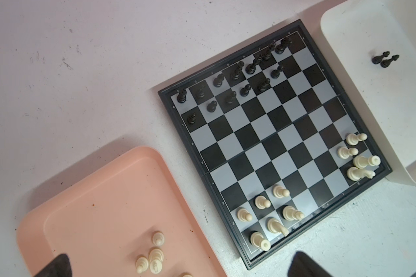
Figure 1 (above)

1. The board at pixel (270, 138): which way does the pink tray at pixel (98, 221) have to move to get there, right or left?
right
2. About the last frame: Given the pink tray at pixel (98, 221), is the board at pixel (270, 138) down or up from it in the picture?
up
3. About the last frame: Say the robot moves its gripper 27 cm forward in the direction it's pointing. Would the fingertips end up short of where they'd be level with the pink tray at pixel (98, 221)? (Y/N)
N
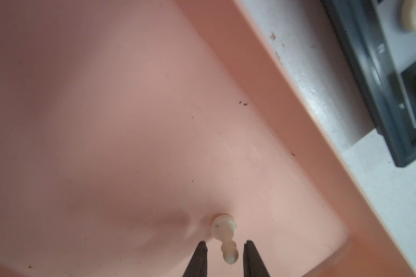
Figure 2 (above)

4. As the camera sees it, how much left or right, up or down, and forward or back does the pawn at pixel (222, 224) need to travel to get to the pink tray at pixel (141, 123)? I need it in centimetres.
left by 3.9, up by 5.3, back by 2.0
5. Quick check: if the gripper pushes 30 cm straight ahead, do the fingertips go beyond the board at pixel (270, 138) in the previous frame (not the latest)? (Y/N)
Y
